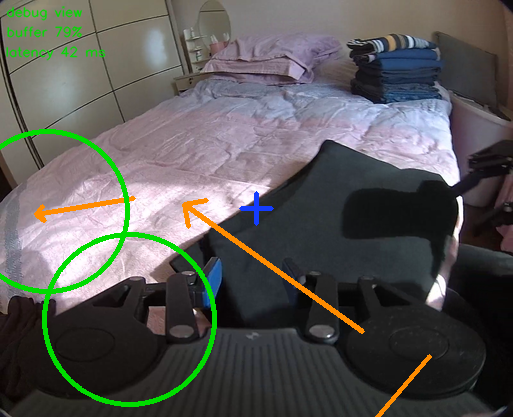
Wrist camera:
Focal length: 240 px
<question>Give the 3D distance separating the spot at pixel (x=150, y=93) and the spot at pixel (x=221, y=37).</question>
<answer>912 millimetres.</answer>
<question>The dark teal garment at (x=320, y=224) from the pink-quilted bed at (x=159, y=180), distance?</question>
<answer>432 millimetres.</answer>
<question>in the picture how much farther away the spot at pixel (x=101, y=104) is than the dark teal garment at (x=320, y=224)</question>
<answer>1537 millimetres.</answer>
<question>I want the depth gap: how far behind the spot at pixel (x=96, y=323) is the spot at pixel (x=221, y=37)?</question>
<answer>1800 millimetres.</answer>
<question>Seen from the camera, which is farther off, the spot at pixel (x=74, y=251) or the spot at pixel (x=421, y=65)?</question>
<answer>The spot at pixel (x=421, y=65).</answer>
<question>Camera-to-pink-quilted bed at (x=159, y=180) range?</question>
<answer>562 millimetres.</answer>
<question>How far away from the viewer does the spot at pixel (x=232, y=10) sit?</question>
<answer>1538 millimetres.</answer>
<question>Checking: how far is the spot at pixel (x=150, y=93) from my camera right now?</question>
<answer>2133 millimetres.</answer>
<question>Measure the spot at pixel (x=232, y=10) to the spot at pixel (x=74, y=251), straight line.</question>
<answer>2114 millimetres.</answer>
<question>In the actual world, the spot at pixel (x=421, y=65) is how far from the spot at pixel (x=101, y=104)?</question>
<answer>2451 millimetres.</answer>
